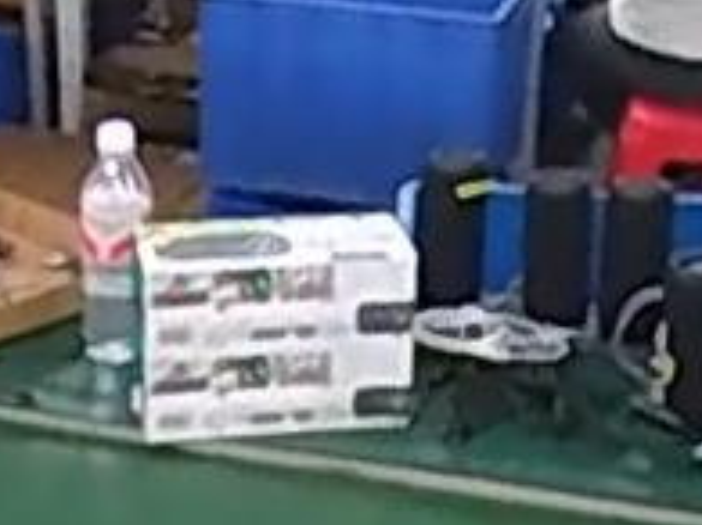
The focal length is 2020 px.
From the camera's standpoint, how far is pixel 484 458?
1.79 metres

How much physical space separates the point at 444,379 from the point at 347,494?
0.22 meters

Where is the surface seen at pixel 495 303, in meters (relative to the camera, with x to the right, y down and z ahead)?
(0.145, 0.042, 2.032)

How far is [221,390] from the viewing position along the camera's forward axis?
5.907 feet

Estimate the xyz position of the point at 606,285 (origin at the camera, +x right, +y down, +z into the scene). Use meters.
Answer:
(0.260, 0.024, 2.054)

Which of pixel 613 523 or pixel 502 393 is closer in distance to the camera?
pixel 613 523

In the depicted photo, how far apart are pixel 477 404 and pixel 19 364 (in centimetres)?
44.8

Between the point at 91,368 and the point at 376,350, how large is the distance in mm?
301

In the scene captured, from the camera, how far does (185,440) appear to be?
1.82 m

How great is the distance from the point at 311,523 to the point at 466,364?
31.7 cm

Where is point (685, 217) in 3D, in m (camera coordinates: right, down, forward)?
(0.369, -0.050, 2.225)

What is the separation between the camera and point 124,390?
1.93m

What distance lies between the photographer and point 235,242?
1.78 metres

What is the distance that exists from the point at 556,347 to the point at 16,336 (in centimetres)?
53.3

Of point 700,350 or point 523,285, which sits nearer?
point 700,350

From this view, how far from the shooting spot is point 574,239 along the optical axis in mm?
2058

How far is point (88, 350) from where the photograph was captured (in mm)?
1953

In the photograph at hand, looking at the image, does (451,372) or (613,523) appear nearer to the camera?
(613,523)

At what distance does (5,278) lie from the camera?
2.08 metres

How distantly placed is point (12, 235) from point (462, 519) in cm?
71.7

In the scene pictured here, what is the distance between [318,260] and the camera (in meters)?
1.78
